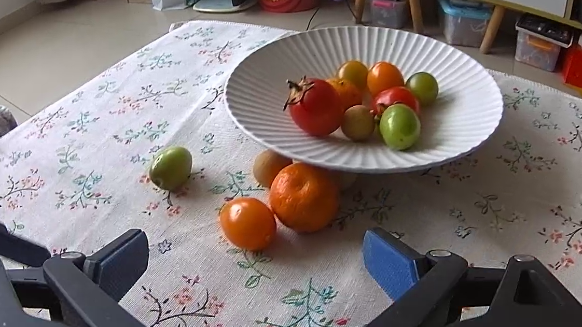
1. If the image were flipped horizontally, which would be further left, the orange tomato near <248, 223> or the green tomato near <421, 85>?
The green tomato.
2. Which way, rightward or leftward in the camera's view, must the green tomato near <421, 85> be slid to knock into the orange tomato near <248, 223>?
Leftward.
